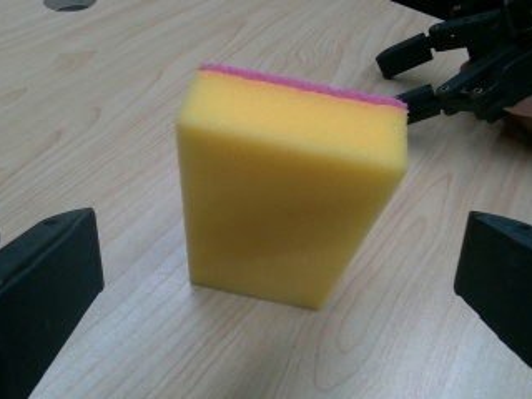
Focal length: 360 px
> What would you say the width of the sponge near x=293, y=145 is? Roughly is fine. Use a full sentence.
The breadth of the sponge near x=293, y=145 is about 7cm.
